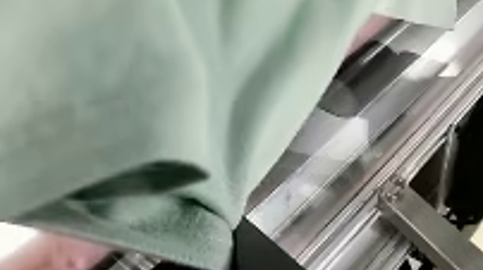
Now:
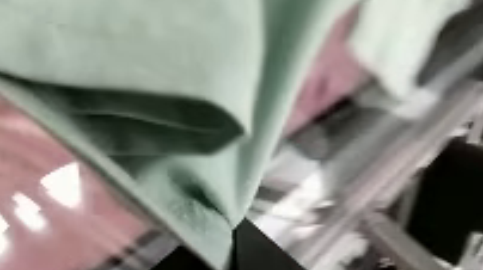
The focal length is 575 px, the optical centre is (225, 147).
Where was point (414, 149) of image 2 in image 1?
[447, 104]
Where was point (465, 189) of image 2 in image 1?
out of view
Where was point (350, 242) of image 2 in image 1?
[368, 219]
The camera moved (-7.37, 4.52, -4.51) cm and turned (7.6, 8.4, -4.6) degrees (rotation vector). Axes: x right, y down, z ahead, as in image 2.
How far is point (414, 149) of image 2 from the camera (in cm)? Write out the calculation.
Match in image 1: (447, 104)
Lens distortion: small
With the camera's turn undone = (447, 104) rotated by (-7.6, -8.4, 4.6) degrees = (354, 195)
Parallax in x = 354 − 414 = -60 px
Pixels from centre = 354 − 225 = 129 px
Depth = (focal length × move right − pixels from centre × move ahead) ÷ parallax = (575 × (-7.37) − 129 × (-4.51)) ÷ (-60) = (-4237.75 − (-581.79)) ÷ (-60) = -3655.96 ÷ (-60) = 60.9 cm
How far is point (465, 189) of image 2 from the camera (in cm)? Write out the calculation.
Match in image 1: out of view, so can't triangulate
Depth by eye ≈ 62.0 cm
